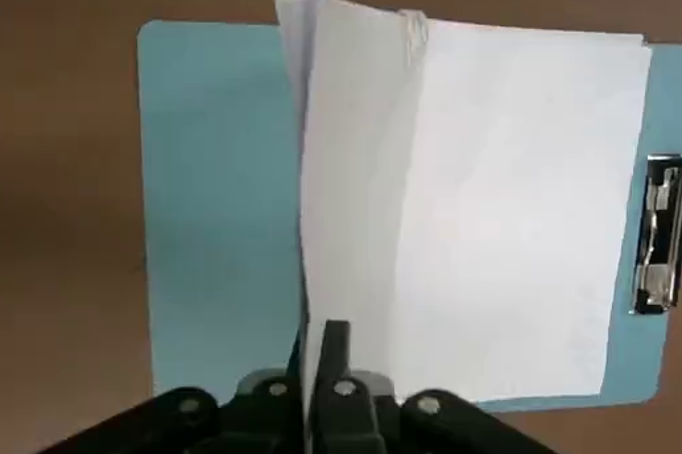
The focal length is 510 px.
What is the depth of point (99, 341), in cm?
27.2
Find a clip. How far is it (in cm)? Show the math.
Location: (662, 236)
Edges: (653, 314), (672, 153)
Apparent span = sqrt((672 - 653)^2 + (314 - 153)^2) = 162 px
True span: about 9.9 cm
Depth = focal length * true span / apparent span = 510 * 9.9 / 162 = 31.2 cm
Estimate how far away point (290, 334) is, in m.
0.286
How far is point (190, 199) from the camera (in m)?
0.265
